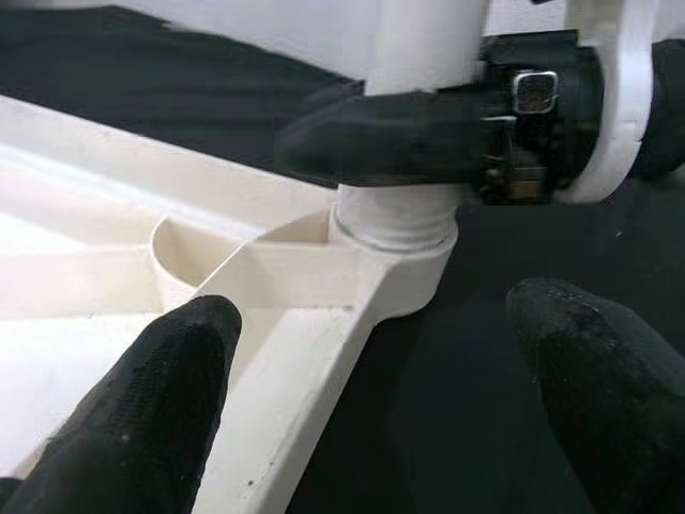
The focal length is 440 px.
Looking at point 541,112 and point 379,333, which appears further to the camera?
point 379,333

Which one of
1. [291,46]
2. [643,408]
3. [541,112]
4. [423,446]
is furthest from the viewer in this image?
[291,46]

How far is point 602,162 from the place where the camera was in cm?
13.2

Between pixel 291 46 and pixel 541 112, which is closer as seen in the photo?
pixel 541 112

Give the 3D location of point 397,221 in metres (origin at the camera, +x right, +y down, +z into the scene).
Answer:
(0.023, -0.016, 0.183)

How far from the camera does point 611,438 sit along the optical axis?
67 millimetres

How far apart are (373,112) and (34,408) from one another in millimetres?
177

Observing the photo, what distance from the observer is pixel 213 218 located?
24.0 centimetres

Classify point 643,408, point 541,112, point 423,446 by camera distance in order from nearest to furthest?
point 643,408, point 541,112, point 423,446

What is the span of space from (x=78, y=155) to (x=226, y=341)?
0.775 ft

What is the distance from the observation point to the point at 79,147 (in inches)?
10.24

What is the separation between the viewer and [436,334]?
232mm

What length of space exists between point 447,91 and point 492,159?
26 mm

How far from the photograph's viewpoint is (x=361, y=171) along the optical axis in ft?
0.474

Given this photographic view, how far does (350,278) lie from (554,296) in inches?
4.92

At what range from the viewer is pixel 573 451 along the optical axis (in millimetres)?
74

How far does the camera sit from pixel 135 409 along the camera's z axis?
6.2 cm

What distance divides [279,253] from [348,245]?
31 mm

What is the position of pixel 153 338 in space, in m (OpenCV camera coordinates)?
(-0.032, 0.013, 0.073)

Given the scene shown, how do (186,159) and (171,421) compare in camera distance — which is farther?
(186,159)

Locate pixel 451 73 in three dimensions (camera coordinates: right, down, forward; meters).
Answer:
(0.035, -0.060, 0.139)

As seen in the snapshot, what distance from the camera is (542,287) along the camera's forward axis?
0.092m
